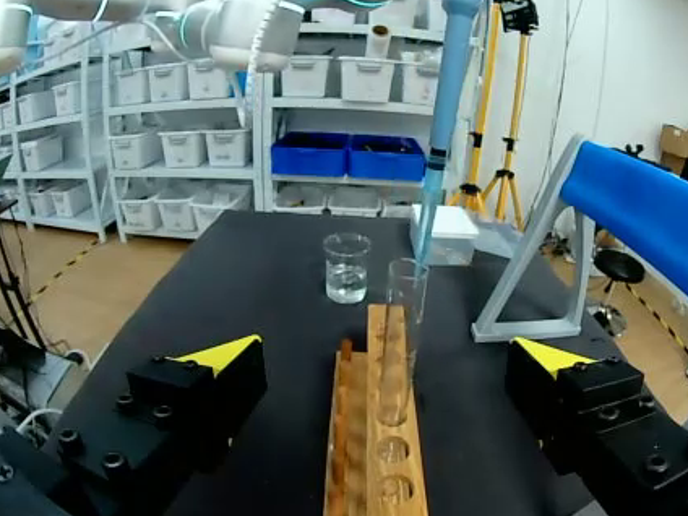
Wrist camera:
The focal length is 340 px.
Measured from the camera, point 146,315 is 0.43 m away.
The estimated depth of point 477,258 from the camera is 0.60 m.
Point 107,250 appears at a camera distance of 2.07 m.
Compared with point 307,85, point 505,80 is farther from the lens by 0.27 m.
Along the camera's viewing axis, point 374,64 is 1.48 m out.
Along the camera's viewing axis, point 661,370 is 1.10 m out.
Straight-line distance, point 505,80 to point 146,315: 2.43 m.
